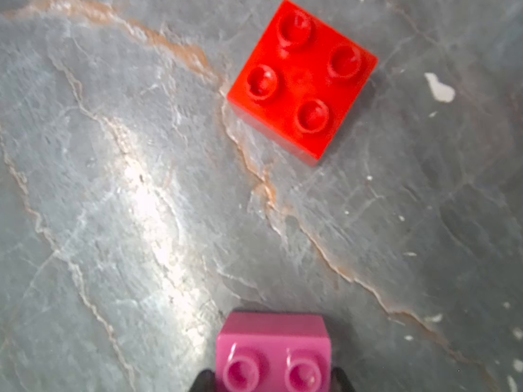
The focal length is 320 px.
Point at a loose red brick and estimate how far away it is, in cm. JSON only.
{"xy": [302, 80], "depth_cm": 8.9}
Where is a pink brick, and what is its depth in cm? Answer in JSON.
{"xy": [274, 347], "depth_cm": 8.7}
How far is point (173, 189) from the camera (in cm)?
11.0
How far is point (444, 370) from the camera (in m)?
0.105
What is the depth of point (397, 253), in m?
0.106
